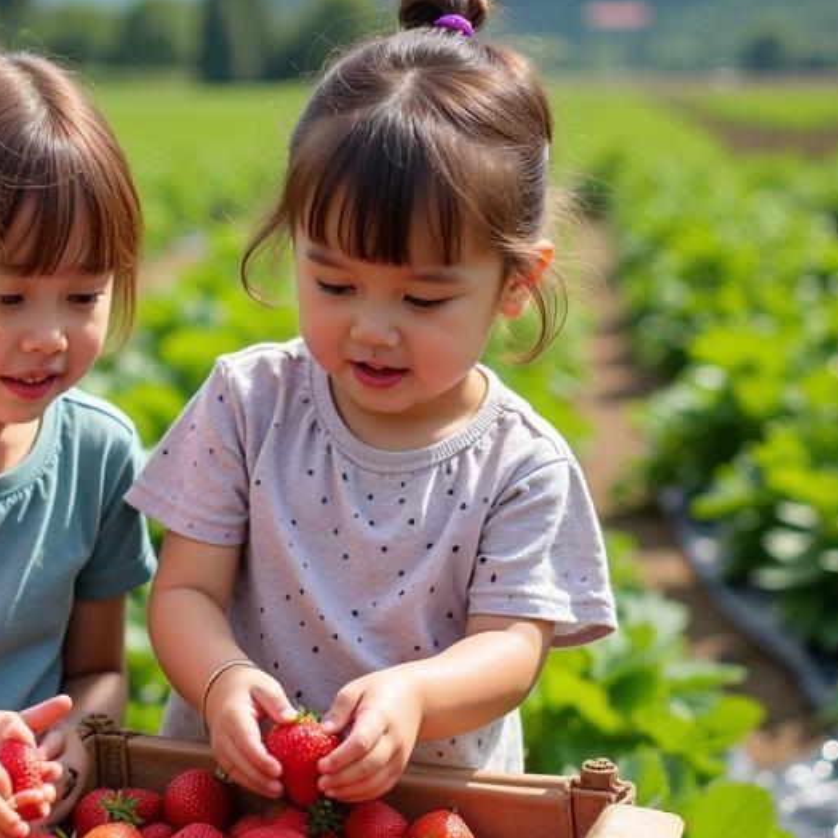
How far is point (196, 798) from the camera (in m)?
2.26
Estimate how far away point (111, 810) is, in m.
2.23
